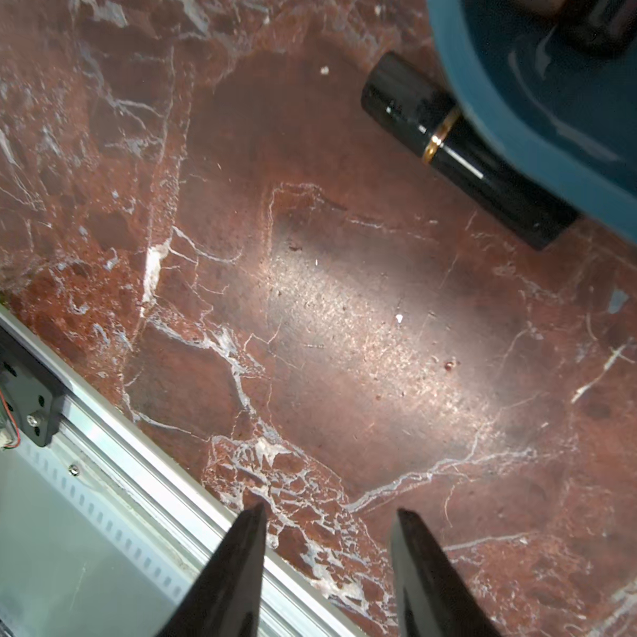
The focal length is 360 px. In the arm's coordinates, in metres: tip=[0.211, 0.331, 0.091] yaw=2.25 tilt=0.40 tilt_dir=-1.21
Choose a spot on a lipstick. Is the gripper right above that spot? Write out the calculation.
Lipstick: at (462, 148)
Going straight down, the gripper lands at: (396, 376)
Offset right in the picture ≈ 0.019 m
Offset up in the picture ≈ 0.090 m
Picture right, in the arm's axes = (cos(yaw), sin(yaw)) = (cos(2.25), sin(2.25)) = (-0.628, 0.778)
Picture up, in the arm's axes = (-sin(yaw), cos(yaw)) = (-0.778, -0.628)
Move = offset right × picture right + offset up × picture up = 0.019 × (-0.628, 0.778) + 0.090 × (-0.778, -0.628) = (-0.082, -0.042) m
Goal = tip + move = (0.211, 0.331) + (-0.082, -0.042) = (0.129, 0.289) m
Length of the move = √((-0.082)² + (-0.042)²) = 0.092 m
Lined up (within 0.02 m)? 0.092 ≥ 0.02, so no
